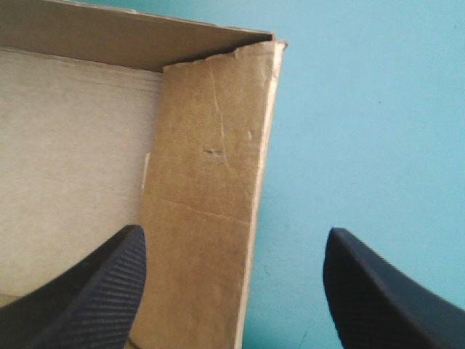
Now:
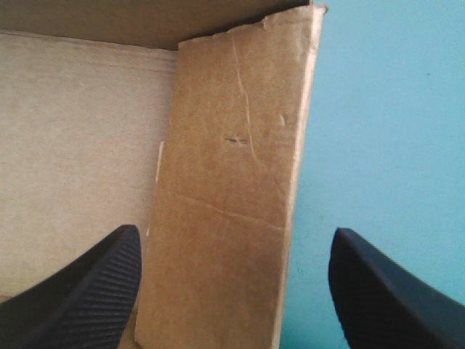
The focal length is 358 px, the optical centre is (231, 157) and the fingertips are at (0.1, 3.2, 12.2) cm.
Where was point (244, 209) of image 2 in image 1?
[218, 209]
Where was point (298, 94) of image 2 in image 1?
[262, 114]
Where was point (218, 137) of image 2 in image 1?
[197, 149]
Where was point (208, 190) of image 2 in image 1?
[188, 194]
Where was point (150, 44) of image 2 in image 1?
[134, 66]
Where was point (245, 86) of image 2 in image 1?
[220, 106]
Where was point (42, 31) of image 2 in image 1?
[33, 49]
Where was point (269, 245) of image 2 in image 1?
[238, 237]
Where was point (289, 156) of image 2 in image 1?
[255, 164]
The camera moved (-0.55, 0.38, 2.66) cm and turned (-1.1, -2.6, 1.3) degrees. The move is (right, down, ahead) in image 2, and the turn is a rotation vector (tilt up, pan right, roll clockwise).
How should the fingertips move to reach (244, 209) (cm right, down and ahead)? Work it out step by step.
In image 1: (218, 209)
Lens distortion: small
With the camera's turn undone = (218, 209) rotated by (1.1, 2.6, -1.3) degrees = (235, 202)
Shift in x = 235 - 244 = -9 px, too small to triangulate
Estimated depth ≈ 15.1 cm
Right of the camera = (x - centre x) · depth / focal length = (244 - 231) · 15.1 / 358 = 0.5 cm
Down from the camera = (y - centre y) · depth / focal length = (209 - 157) · 15.1 / 358 = 2.2 cm
Offset = (right, down, depth) - fingertips = (0.5, 2.2, 15.1) - (0.1, 3.2, 12.2) = (0.4, -1.0, 2.9) cm
Would the fingertips close on that exact spot? no
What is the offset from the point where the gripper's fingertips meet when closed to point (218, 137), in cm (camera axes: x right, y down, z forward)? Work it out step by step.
In image 1: (197, 149)
Lens distortion: small
With the camera's turn undone = (197, 149) rotated by (1.1, 2.6, -1.3) degrees = (213, 143)
Shift in y = 143 - 137 = 6 px, too small to triangulate
Estimated depth ≈ 17.1 cm
Right of the camera = (x - centre x) · depth / focal length = (218 - 231) · 17.1 / 358 = -0.6 cm
Down from the camera = (y - centre y) · depth / focal length = (137 - 157) · 17.1 / 358 = -1.0 cm
Offset = (right, down, depth) - fingertips = (-0.6, -1.0, 17.1) - (0.1, 3.2, 12.2) = (-0.7, -4.2, 4.9) cm
Would the fingertips close on that exact spot? no
